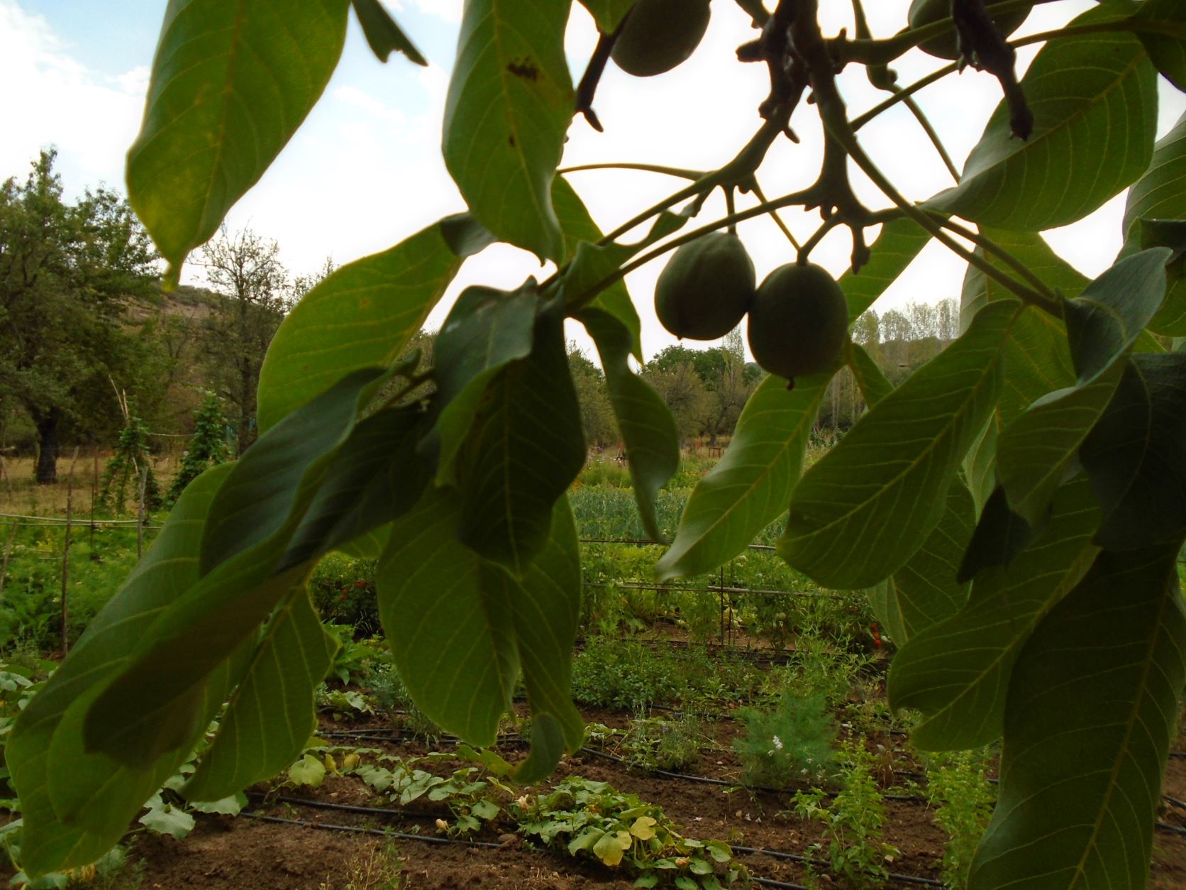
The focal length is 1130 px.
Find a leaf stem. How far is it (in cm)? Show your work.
Position in the image: (636, 166)
Endpoints: (557, 169), (704, 172)
Size in the image = √((704 - 557)² + (172 - 169)²) = 147 px
Physical size ≈ 6.2 cm
Depth = focal length × physical size / size in the image = 1130 × 6.2 / 147 = 47.7 cm
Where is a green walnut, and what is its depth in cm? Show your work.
Position in the image: (797, 321)
Endpoints: (787, 377), (809, 264)
Size in the image = √((809 - 787)² + (377 - 264)²) = 115 px
Physical size ≈ 4.5 cm
Depth = focal length × physical size / size in the image = 1130 × 4.5 / 115 = 44.2 cm
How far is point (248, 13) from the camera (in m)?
0.370
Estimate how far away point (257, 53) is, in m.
0.373
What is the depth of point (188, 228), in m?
0.364
